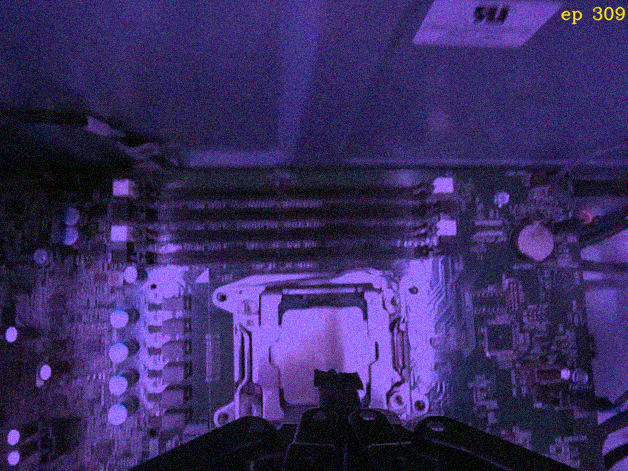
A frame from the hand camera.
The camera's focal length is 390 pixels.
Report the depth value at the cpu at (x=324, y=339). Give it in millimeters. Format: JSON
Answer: {"result_mm": 183}
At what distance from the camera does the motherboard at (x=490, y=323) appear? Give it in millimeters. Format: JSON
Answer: {"result_mm": 201}
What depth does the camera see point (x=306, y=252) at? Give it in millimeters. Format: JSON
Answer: {"result_mm": 193}
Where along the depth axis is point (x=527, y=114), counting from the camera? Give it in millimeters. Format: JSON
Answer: {"result_mm": 147}
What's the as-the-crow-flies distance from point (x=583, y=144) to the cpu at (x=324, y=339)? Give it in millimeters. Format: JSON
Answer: {"result_mm": 153}
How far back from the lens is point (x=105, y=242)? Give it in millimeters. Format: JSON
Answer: {"result_mm": 185}
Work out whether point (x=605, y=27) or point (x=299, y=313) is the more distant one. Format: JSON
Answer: {"result": "point (x=299, y=313)"}
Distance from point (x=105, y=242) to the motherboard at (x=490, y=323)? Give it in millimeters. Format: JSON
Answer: {"result_mm": 198}
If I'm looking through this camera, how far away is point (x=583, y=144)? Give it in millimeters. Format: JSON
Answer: {"result_mm": 182}
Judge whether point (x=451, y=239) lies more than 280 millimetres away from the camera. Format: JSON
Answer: {"result": false}
